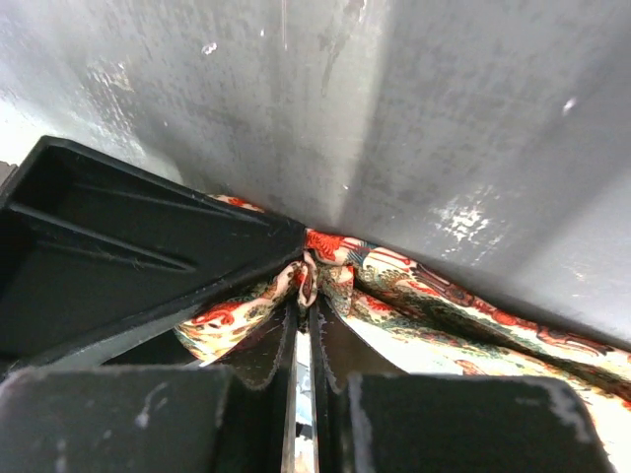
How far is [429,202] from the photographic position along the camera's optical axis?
90 mm

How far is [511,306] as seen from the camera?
110 mm

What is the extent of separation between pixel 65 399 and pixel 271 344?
2.29 inches

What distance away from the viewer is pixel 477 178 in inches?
3.04

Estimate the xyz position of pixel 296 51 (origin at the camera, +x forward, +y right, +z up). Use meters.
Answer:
(0.072, -0.004, 0.035)

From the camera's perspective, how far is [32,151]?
10.8cm

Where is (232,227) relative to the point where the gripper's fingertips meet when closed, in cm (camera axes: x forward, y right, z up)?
(-3.1, -2.2, 2.4)

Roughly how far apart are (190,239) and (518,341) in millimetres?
101

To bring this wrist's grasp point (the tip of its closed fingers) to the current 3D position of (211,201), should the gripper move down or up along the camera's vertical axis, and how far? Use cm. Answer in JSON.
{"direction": "up", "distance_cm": 3.2}

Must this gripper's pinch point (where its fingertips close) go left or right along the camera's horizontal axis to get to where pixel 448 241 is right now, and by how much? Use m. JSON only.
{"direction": "right", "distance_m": 0.038}

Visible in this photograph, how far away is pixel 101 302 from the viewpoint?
0.099 metres

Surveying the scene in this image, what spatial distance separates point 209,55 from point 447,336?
0.354 feet

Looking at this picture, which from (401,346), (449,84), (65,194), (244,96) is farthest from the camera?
(401,346)

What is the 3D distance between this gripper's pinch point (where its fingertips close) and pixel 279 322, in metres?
0.047

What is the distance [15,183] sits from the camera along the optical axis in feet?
0.333

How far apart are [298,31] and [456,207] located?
5.0 cm

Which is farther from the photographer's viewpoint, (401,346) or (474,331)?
(401,346)

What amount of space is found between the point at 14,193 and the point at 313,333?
0.284ft

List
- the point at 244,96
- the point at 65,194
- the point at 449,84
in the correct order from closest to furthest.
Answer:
the point at 449,84, the point at 244,96, the point at 65,194

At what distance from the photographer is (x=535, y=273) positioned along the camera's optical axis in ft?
0.304

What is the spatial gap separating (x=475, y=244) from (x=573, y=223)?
2.3 centimetres

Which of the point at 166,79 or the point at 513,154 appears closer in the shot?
the point at 513,154

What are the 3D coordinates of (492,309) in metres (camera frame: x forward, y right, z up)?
(0.110, 0.051, -0.020)

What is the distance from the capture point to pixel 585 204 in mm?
71

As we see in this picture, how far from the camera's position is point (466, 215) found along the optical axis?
0.087 metres

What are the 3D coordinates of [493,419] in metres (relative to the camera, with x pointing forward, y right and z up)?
(0.032, 0.015, -0.015)
